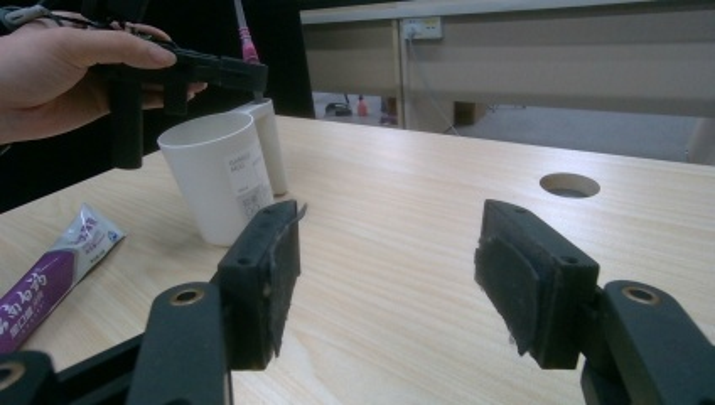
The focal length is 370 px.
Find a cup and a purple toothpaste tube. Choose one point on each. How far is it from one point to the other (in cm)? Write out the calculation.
Cup: pixel (221, 176), depth ≈ 28.1 cm
Purple toothpaste tube: pixel (49, 274), depth ≈ 26.9 cm
Difference across the image ≈ 14.3 cm
Depth difference = 28.1 − 26.9 = 1.2 cm
Total distance = √(difference across the image² + depth difference²) = √(14.3² + 1.2²) = 14.4 cm
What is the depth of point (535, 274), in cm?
7.6
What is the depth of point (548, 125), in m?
2.162
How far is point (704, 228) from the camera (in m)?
0.268
